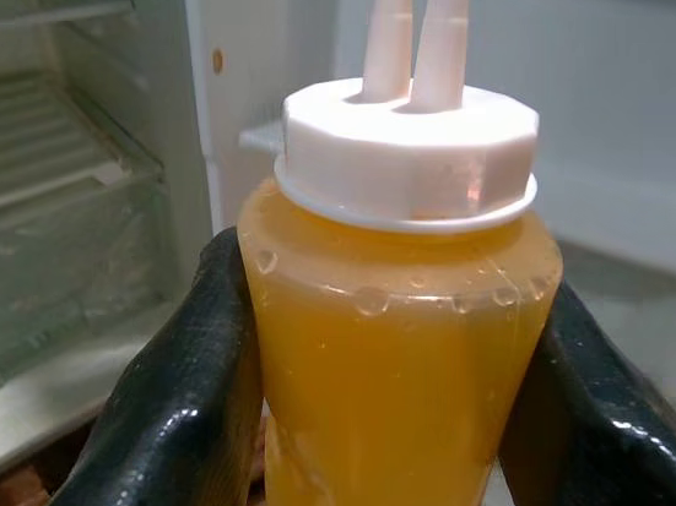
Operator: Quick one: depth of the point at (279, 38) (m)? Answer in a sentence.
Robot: The camera sees the point at (279, 38) at a depth of 0.315 m.
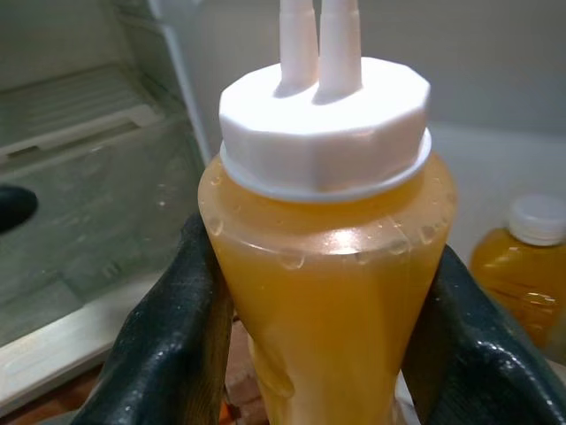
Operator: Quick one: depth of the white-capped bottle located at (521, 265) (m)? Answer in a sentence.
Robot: The camera sees the white-capped bottle located at (521, 265) at a depth of 0.201 m.
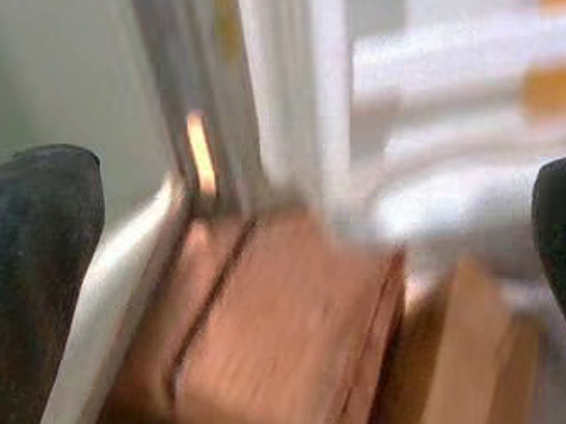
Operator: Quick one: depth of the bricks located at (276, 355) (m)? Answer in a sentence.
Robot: The camera sees the bricks located at (276, 355) at a depth of 0.426 m.
